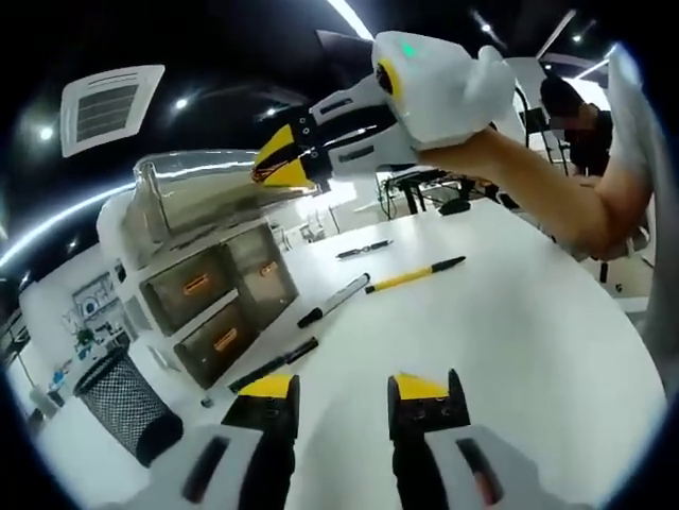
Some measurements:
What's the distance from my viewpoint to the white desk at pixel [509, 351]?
The white desk at pixel [509, 351] sits about 0.12 m away.
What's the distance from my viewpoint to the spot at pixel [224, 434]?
The spot at pixel [224, 434] sits about 0.05 m away.
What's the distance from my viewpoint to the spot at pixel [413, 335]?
The spot at pixel [413, 335] sits about 0.18 m away.
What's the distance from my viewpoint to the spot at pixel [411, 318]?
The spot at pixel [411, 318] sits about 0.21 m away.
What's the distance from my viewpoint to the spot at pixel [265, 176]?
The spot at pixel [265, 176] sits about 0.17 m away.
